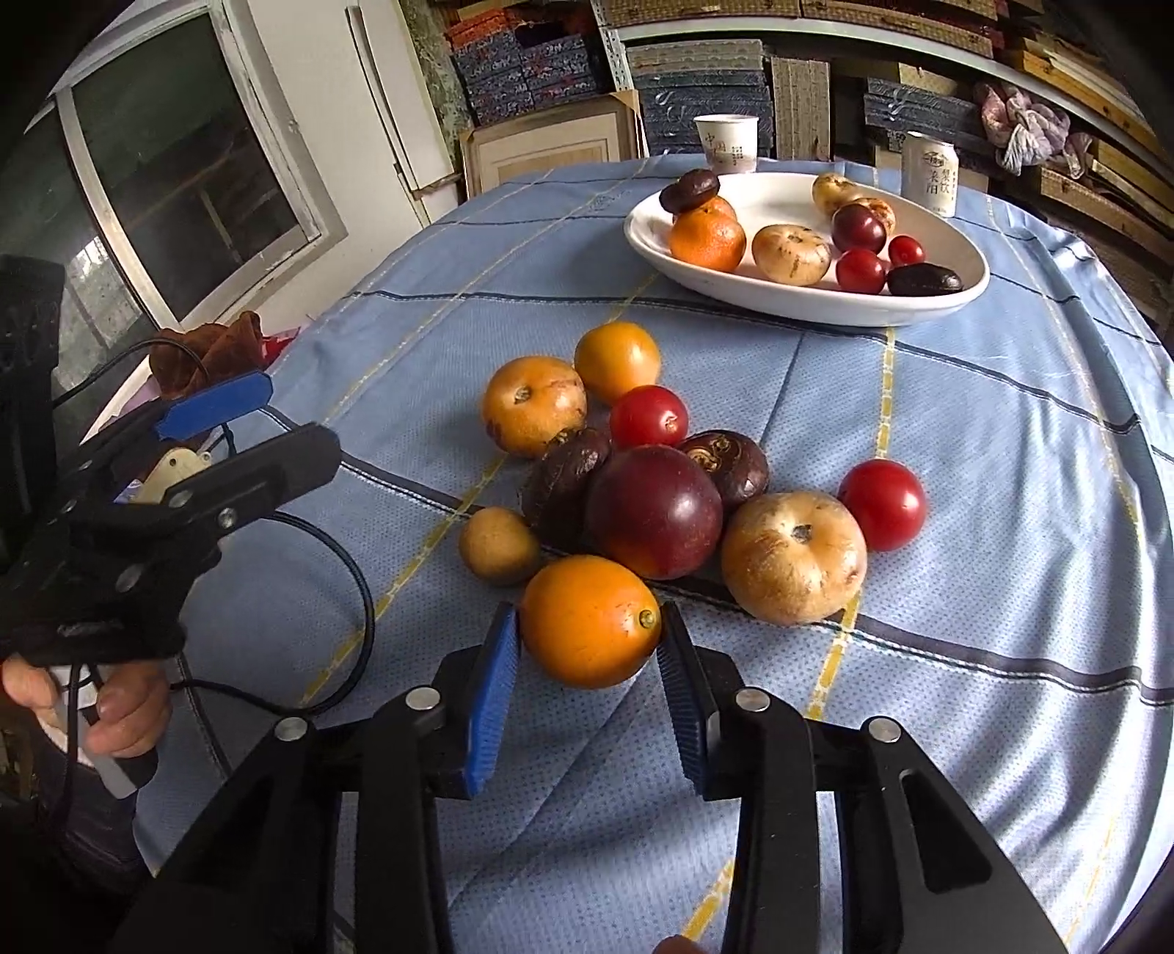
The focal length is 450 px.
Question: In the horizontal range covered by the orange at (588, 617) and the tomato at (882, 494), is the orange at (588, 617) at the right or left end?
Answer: Left.

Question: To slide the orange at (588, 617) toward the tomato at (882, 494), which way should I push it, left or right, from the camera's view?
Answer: Right.

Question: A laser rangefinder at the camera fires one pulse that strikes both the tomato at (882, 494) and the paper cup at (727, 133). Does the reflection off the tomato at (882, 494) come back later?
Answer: No.

